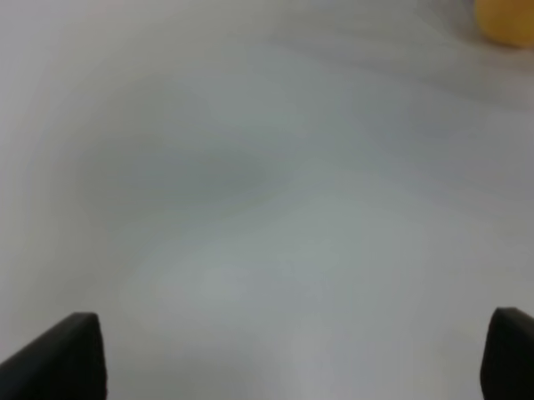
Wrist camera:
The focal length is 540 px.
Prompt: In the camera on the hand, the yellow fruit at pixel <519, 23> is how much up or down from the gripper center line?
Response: Up by 46 mm

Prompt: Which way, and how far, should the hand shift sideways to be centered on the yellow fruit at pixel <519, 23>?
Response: Right by 193 mm

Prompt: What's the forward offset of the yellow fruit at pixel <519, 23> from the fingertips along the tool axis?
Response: 371 mm

